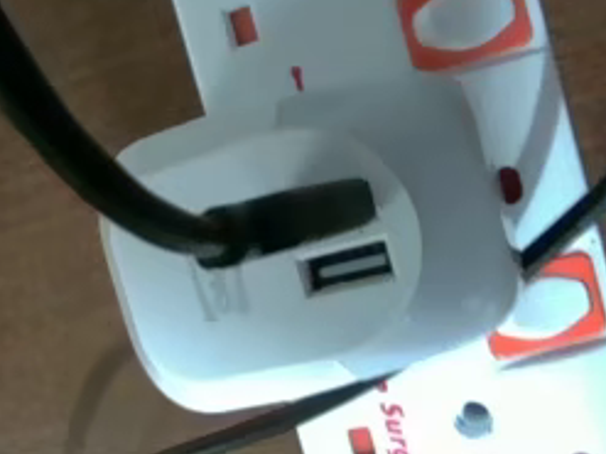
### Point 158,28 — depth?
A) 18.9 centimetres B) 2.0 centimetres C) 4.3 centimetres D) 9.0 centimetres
A)

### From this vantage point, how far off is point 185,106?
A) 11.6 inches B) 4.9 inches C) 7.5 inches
C)

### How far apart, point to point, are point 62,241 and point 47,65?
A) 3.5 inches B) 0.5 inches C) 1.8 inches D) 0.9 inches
C)

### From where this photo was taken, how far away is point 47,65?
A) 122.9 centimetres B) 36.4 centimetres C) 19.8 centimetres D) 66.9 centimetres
C)

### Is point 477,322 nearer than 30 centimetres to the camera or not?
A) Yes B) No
A)

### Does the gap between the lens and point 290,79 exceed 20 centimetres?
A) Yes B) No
B)

